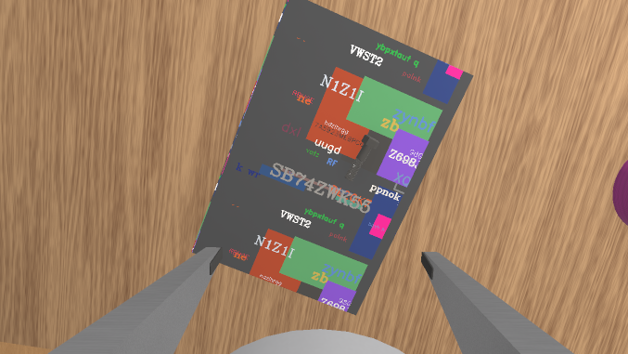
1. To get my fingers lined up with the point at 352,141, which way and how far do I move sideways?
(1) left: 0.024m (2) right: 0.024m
2
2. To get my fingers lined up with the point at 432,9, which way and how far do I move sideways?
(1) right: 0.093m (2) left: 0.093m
1
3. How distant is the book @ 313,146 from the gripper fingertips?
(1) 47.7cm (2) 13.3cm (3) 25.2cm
2
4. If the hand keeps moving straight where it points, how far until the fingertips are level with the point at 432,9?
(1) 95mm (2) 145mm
2
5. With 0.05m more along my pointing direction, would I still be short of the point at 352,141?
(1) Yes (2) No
1
